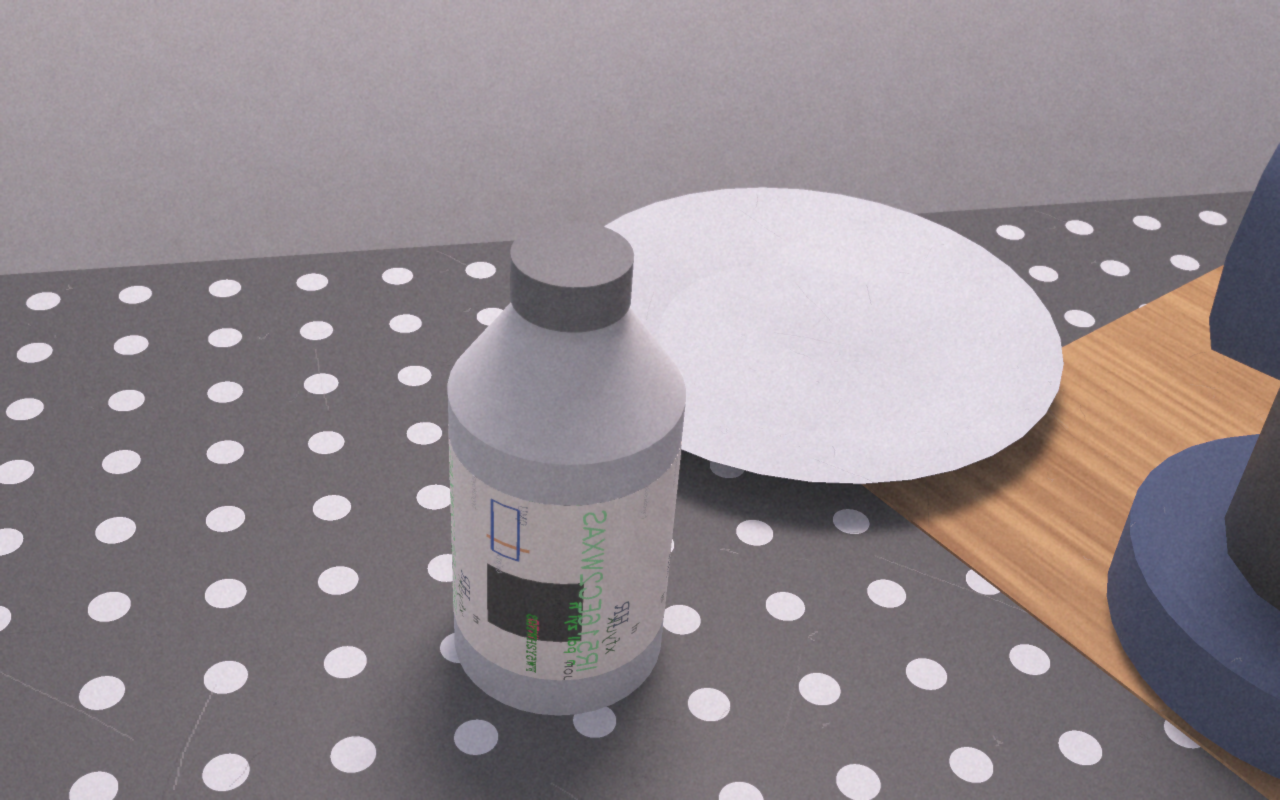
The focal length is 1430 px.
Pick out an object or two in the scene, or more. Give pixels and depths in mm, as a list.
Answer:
- plate [838, 334]: 553 mm

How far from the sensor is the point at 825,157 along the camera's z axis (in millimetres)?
959

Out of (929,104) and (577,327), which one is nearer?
(577,327)

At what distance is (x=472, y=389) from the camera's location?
14.08 inches

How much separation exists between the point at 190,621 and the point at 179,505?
0.172 ft

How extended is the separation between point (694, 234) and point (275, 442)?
0.197m

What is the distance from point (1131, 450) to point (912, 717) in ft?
0.522

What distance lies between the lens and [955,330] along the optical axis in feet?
1.822

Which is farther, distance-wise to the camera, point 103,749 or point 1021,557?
point 1021,557

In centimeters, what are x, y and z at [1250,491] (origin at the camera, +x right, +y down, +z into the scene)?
(17.5, 2.6, 41.1)

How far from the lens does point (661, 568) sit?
0.393 m

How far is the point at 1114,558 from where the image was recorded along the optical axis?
450 millimetres

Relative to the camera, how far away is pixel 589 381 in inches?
13.66

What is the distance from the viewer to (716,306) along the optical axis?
1.848 ft

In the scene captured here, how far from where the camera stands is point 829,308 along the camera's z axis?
22.32 inches

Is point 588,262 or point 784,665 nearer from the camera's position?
point 588,262

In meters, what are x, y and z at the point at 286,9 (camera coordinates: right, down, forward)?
(-0.201, -0.222, 0.816)

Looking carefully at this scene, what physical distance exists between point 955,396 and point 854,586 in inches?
4.01
